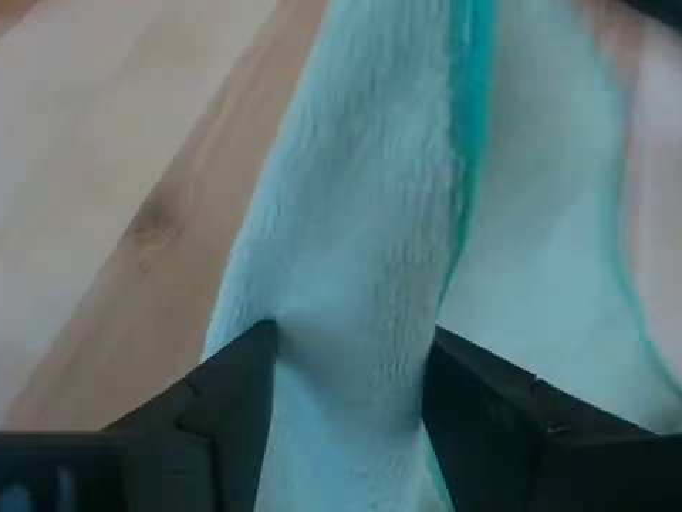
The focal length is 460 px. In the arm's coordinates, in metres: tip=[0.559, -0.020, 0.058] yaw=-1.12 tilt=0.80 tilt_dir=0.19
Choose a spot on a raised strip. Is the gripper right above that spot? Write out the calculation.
Raised strip: pixel (355, 256)
Where the gripper would land: (345, 336)
Offset right in the picture ≈ -0.002 m
Offset up in the picture ≈ 0.013 m
Picture right, in the arm's axes = (cos(yaw), sin(yaw)) = (cos(-1.12), sin(-1.12)) = (0.436, -0.900)
Picture up, in the arm's axes = (-sin(yaw), cos(yaw)) = (0.900, 0.436)
Move = offset right × picture right + offset up × picture up = -0.002 × (0.436, -0.900) + 0.013 × (0.900, 0.436) = (0.011, 0.007) m
Target = tip + move = (0.559, -0.020) + (0.011, 0.007) = (0.570, -0.013) m
Length of the move = √(0.011² + 0.007²) = 0.013 m
Lined up (within 0.02 m)? 0.013 < 0.02, so yes
